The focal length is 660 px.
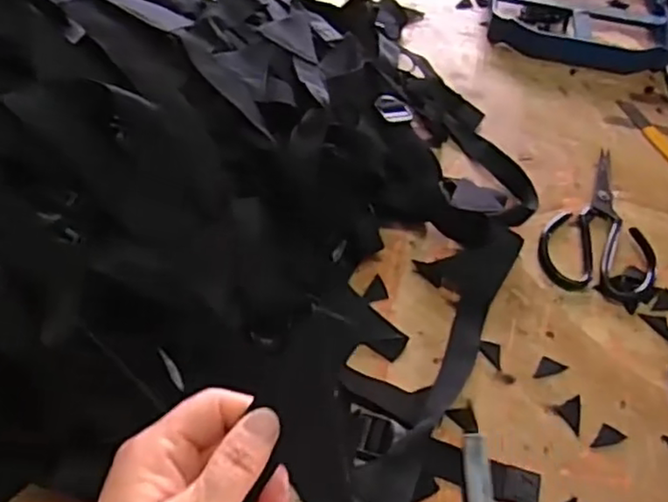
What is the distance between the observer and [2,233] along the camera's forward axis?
0.41 metres

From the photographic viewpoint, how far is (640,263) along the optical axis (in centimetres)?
57.9

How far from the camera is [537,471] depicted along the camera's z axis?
46.9 cm

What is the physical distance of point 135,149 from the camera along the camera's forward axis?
1.464 ft

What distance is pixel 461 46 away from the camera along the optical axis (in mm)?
749

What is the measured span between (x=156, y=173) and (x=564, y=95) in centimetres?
46.5

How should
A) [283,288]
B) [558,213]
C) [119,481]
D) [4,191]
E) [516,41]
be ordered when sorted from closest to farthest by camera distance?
[119,481] < [4,191] < [283,288] < [558,213] < [516,41]

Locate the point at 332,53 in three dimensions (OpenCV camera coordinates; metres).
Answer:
(0.000, -0.175, 0.591)

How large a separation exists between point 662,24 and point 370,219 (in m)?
0.48

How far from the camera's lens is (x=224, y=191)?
0.49 metres

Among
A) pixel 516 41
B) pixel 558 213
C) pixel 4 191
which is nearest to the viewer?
pixel 4 191

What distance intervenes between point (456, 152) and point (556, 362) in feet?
0.78

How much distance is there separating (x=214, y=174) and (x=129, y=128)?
2.50 inches

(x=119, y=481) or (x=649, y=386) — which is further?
(x=649, y=386)

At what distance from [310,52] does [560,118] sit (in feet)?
0.95

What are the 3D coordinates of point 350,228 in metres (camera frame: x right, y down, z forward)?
(0.014, -0.018, 0.546)

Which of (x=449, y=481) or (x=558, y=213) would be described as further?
(x=558, y=213)

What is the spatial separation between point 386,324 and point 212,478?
0.891ft

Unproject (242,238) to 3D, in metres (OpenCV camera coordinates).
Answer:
(-0.065, -0.009, 0.486)

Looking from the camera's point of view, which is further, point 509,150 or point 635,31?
point 635,31

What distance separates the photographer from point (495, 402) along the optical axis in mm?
499

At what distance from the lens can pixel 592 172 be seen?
0.64m

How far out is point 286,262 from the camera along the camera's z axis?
0.49 m
